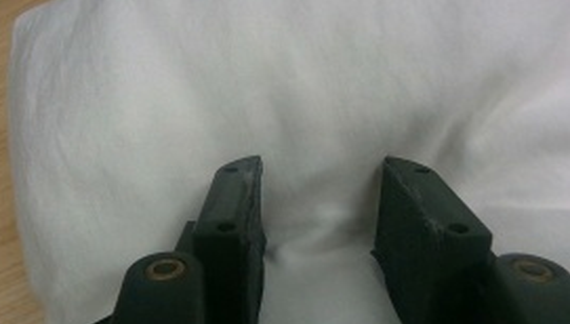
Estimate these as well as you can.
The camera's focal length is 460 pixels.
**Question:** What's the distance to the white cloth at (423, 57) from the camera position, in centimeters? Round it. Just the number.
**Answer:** 10

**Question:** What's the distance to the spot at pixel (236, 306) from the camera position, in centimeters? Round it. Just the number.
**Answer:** 8

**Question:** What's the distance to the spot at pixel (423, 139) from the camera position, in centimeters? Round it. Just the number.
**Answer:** 10

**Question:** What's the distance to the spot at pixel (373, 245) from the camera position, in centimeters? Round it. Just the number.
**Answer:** 11

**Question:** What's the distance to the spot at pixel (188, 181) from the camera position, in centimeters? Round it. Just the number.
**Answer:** 10

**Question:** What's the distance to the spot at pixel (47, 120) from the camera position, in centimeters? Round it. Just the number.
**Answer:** 10

